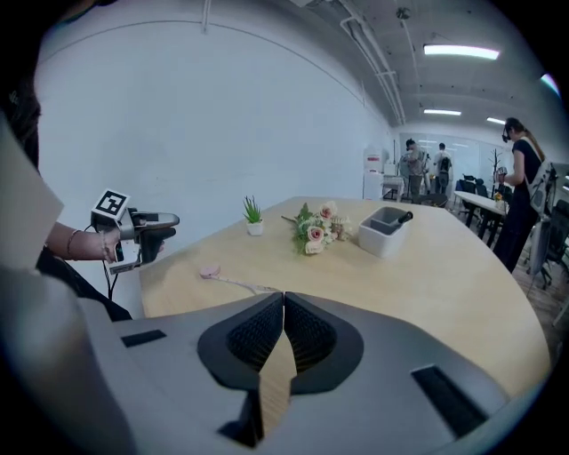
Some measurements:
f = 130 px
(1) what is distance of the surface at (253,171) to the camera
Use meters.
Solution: 0.818 meters
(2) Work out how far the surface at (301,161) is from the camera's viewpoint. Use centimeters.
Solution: 107.3 centimeters
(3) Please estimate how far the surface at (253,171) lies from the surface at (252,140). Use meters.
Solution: 0.204 meters
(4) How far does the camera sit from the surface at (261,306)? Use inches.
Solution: 3.2 inches
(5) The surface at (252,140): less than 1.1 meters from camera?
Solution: yes
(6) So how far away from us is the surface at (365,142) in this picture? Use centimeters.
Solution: 199.1 centimeters
